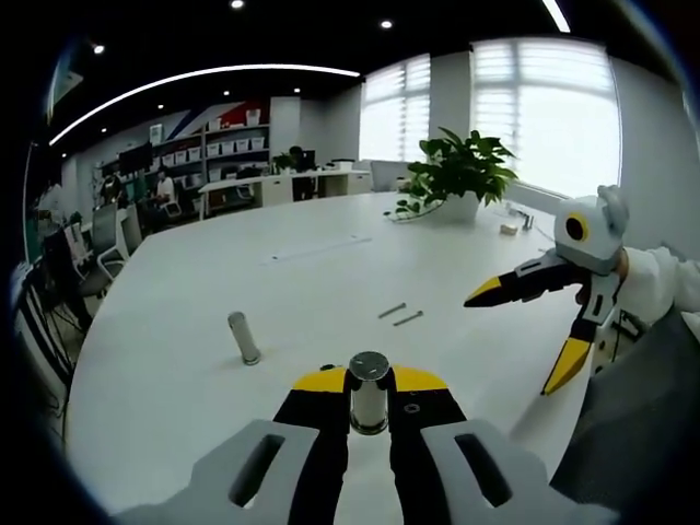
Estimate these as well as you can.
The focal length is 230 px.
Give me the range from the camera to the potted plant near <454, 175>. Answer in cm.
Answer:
72.9 centimeters
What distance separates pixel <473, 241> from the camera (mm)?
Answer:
640 millimeters
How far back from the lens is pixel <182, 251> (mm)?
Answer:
519 millimeters
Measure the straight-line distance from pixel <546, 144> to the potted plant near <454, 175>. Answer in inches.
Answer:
71.5 inches
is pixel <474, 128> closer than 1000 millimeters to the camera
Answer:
no
